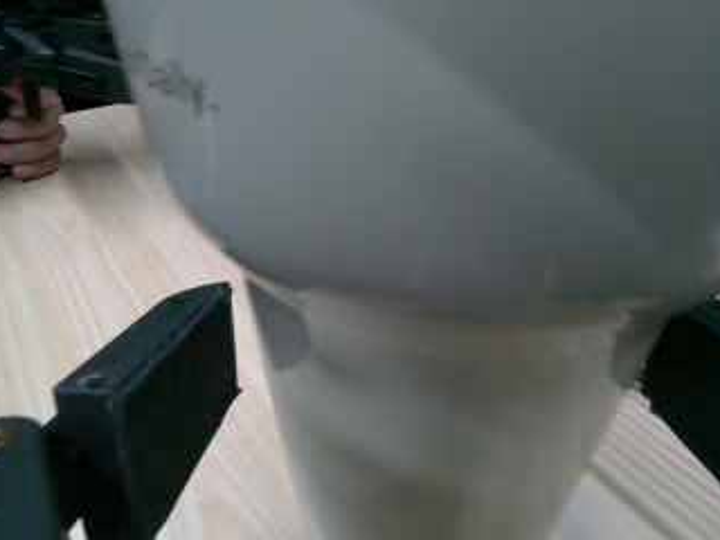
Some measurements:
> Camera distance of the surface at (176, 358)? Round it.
Maybe 3 inches.
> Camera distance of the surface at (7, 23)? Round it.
Maybe 12 inches.
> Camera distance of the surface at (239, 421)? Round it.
Maybe 8 inches.
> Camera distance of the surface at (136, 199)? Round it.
Maybe 14 inches.
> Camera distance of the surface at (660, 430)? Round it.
Maybe 8 inches.
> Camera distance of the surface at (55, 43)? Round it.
Maybe 13 inches.
